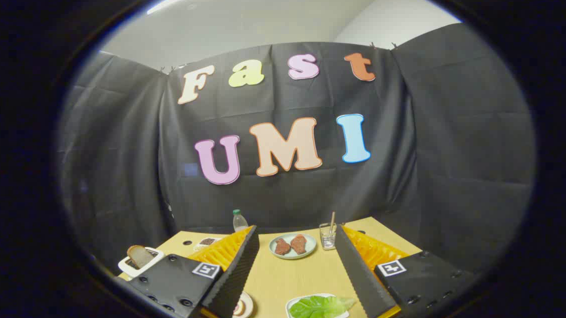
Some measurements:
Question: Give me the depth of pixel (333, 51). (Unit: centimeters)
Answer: Its depth is about 89.1 centimeters.

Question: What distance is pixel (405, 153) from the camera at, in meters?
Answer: Roughly 0.803 meters from the viewpoint.

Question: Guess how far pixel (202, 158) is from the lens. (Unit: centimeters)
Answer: Pixel (202, 158) sits about 91.8 centimeters away.

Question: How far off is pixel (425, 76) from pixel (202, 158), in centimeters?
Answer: approx 153.0 centimeters

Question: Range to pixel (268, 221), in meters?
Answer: It's about 0.893 meters away.

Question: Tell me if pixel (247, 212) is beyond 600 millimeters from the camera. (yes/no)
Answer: Yes.

